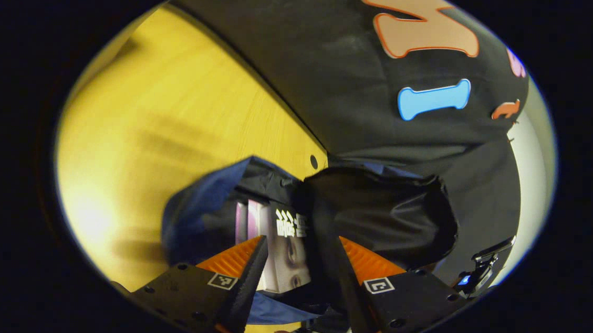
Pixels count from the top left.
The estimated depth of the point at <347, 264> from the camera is 3.7 inches.
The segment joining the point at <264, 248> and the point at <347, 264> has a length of 2.9 inches.
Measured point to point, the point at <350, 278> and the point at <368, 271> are 0.6 inches apart.
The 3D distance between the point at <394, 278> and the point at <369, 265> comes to 1.2 inches.
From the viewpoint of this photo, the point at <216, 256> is 3.8 inches away.
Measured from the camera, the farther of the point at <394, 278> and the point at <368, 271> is the point at <368, 271>.
